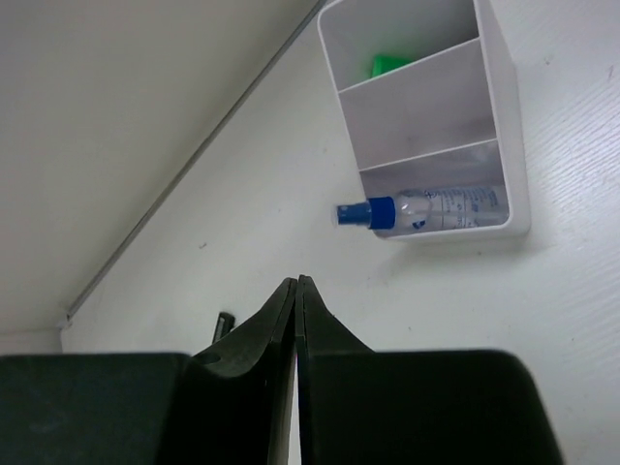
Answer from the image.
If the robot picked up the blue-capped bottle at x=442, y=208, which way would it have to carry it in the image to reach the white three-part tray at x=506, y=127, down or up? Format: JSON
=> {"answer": "up"}
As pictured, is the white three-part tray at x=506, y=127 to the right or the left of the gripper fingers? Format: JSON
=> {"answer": "right"}
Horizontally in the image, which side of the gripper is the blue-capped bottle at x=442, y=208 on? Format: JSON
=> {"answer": "right"}
